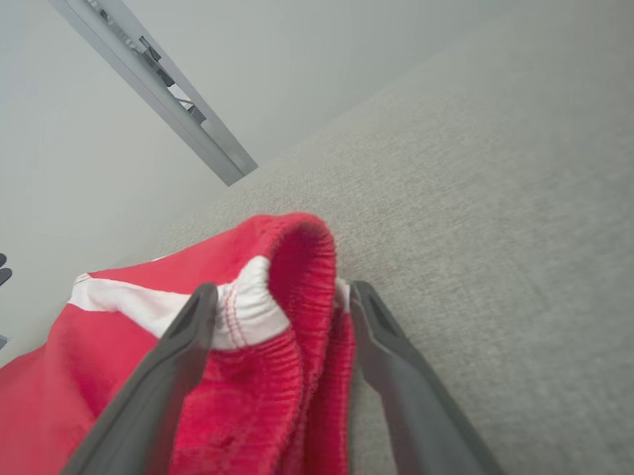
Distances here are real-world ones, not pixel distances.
Measured point to point, the point at (425, 27) and the point at (502, 69) are 359 millimetres apart.
In this photo, of the point at (612, 208) and the point at (425, 27), the one closer to the camera is the point at (612, 208).
The range offset of the point at (129, 123) beyond the point at (273, 367) is 427 millimetres.
Along the camera's viewing axis, the point at (552, 394) is 79 millimetres out.
Between the point at (619, 140) and the point at (502, 69), the one closer to the camera is the point at (619, 140).
